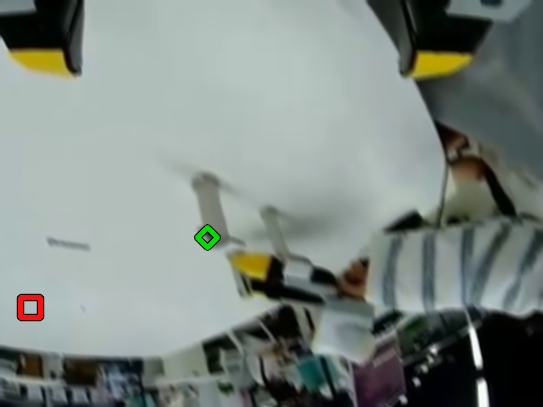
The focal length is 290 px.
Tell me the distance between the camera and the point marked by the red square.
0.373 m
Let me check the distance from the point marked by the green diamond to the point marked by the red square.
0.451 m
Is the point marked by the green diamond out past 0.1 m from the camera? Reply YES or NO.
YES
